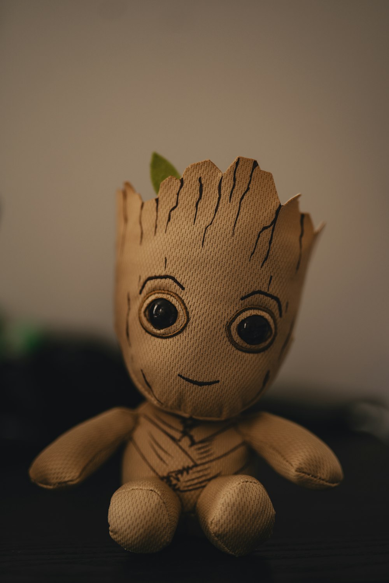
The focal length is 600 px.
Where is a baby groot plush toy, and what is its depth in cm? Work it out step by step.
Position in the image: (202, 361)
Opposite edges: (161, 548), (239, 157)
Size in the image = sqrt((239 - 161)^2 + (548 - 157)^2) = 399 px
Actual size ≈ 18.2 cm
Distance = focal length * actual size / size in the image = 600 * 18.2 / 399 = 27.4 cm
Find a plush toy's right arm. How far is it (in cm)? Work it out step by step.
Position in the image: (82, 449)
Opposite edges: (34, 481), (135, 412)
Size in the image = sqrt((135 - 34)^2 + (481 - 412)^2) = 122 px
Actual size ≈ 5.7 cm
Distance = focal length * actual size / size in the image = 600 * 5.7 / 122 = 28.0 cm
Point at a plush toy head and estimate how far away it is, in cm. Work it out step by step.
Position in the image: (209, 288)
Opposite edges: (190, 414), (237, 159)
Size in the image = sqrt((237 - 190)^2 + (414 - 159)^2) = 259 px
Actual size ≈ 11.7 cm
Distance = focal length * actual size / size in the image = 600 * 11.7 / 259 = 27.1 cm
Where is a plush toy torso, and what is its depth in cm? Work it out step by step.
Position in the image: (183, 452)
Opposite edges: (126, 447), (251, 459)
Size in the image = sqrt((251 - 126)^2 + (459 - 447)^2) = 126 px
Actual size ≈ 6.0 cm
Distance = focal length * actual size / size in the image = 600 * 6.0 / 126 = 28.6 cm
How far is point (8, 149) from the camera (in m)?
0.407
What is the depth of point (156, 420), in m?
0.298
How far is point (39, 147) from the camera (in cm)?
40.9
